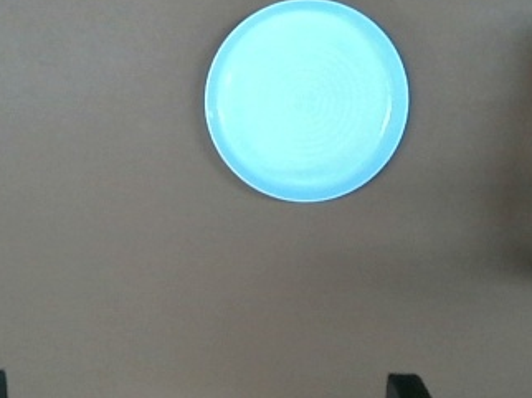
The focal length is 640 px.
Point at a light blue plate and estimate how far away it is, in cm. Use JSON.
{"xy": [306, 85], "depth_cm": 59.8}
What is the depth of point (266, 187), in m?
0.601
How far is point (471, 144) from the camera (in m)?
0.607
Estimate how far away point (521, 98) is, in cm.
60.2
